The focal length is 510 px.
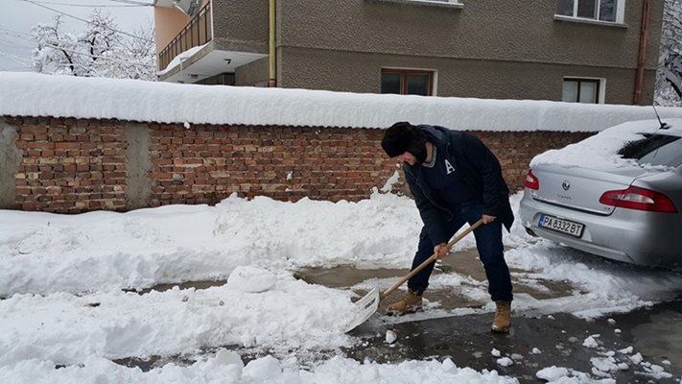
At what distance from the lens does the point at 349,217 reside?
6.20 m

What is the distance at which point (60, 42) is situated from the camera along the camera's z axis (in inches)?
1040

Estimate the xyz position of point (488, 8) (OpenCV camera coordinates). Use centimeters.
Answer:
(301, -374, 1046)

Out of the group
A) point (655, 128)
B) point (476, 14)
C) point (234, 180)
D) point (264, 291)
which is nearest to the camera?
point (264, 291)

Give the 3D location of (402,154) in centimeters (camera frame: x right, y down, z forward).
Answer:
(42, -26, 348)

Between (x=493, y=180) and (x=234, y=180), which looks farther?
(x=234, y=180)

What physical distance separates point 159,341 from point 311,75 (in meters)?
6.73

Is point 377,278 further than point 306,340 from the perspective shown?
Yes

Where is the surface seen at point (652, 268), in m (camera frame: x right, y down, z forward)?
(3.20, 0.78, 5.27)

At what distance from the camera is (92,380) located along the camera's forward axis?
8.86 ft

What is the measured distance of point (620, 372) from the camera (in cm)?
324

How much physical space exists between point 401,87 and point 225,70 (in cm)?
451

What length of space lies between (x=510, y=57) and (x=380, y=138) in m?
5.13

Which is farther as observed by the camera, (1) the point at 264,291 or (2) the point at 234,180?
(2) the point at 234,180

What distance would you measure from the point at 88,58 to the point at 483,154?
27.1 metres

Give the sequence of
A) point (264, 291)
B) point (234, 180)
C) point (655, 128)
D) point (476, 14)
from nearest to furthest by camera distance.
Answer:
point (264, 291) < point (655, 128) < point (234, 180) < point (476, 14)

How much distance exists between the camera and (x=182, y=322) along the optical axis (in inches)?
140

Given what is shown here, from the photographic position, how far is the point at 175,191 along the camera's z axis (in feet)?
20.5

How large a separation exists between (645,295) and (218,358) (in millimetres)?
3813

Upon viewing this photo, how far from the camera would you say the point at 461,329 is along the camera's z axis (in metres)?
3.81

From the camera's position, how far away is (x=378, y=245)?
5.72 m

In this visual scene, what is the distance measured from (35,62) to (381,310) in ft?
94.8

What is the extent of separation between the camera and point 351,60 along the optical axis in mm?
9594
